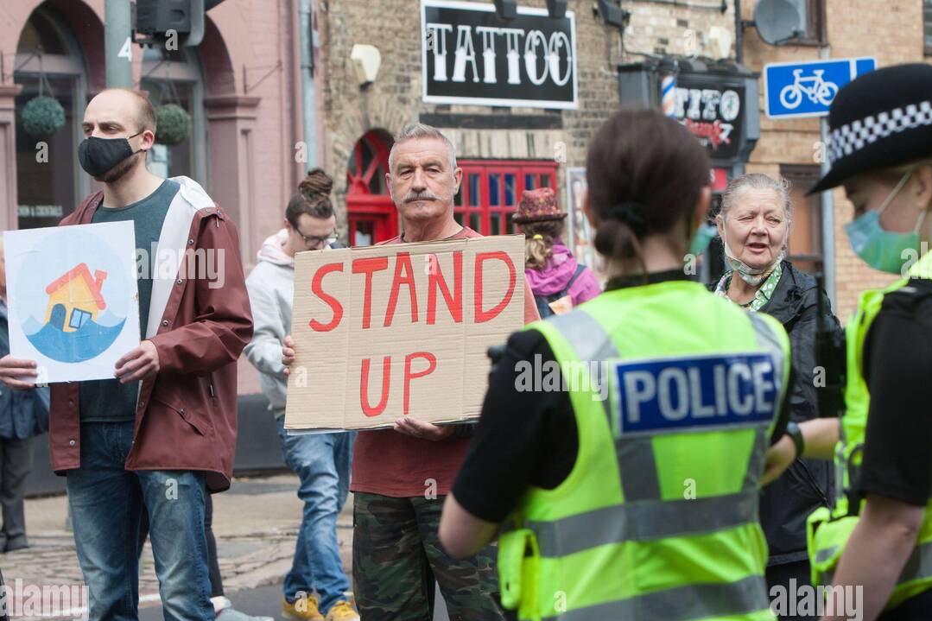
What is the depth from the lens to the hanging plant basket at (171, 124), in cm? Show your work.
Edges: (173, 103), (173, 146)
Physical span across the line of sight ≈ 37.2 cm
Span in pixels = 146 − 103 = 43 px
Focal length ≈ 1780 px
Depth = focal length × physical span / span in pixels = 1780 × 37.2 / 43 = 1539.9 cm
